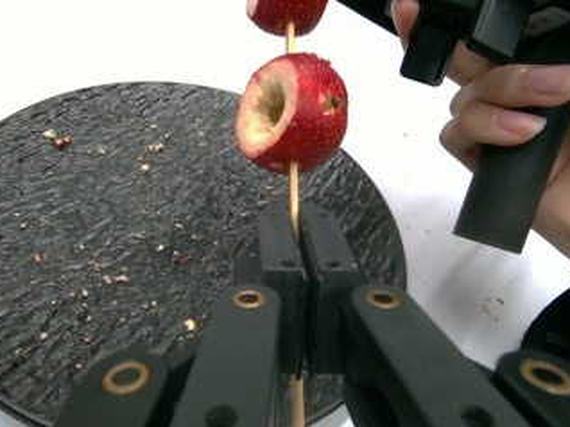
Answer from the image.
the fruit at (291, 126) z-depth (centimeters)	8.7
the fruit at (291, 126) width across (centimeters)	2.7
